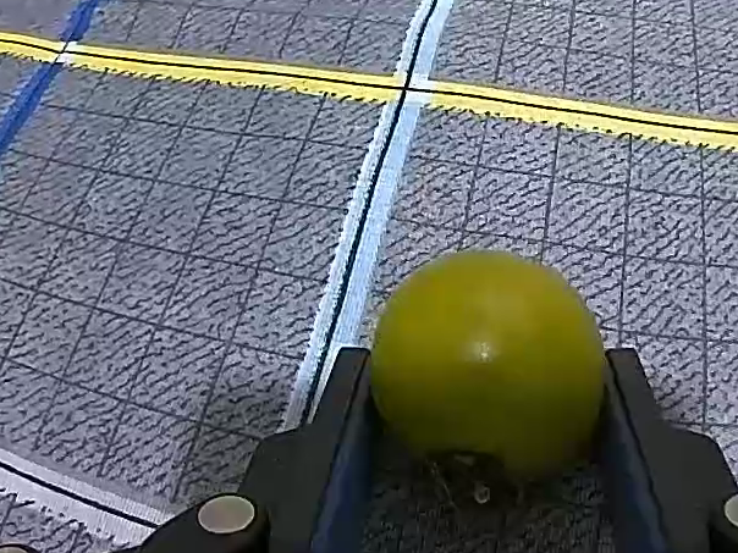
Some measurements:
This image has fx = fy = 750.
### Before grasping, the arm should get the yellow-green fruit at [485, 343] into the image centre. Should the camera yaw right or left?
Right.

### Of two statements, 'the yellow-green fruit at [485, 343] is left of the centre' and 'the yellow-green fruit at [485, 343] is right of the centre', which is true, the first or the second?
The second.

